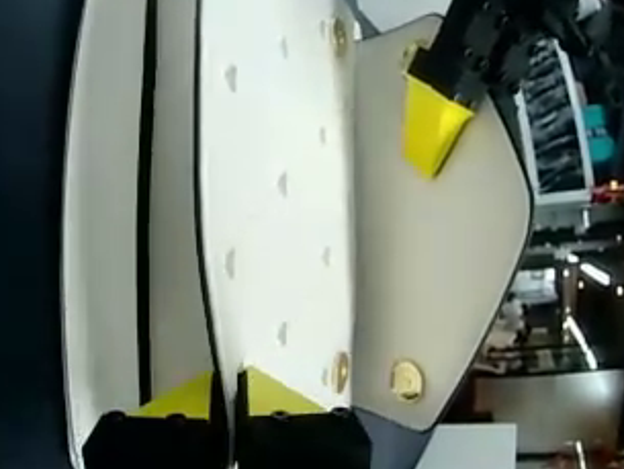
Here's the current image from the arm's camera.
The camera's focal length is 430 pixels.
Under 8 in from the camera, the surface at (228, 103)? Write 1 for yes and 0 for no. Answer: 1
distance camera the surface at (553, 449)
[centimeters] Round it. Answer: Seen from the camera, the surface at (553, 449) lies at a depth of 247 cm.
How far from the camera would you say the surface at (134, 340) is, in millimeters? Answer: In camera coordinates, the surface at (134, 340) has a depth of 120 mm.
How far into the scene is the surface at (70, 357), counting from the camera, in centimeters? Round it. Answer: The estimated depth of the surface at (70, 357) from the camera is 11 cm.
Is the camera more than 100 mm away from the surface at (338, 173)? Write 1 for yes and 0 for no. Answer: 1
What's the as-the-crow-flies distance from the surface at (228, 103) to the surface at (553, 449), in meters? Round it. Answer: In the real scene, the surface at (228, 103) and the surface at (553, 449) are separated by 3.35 m, point to point.
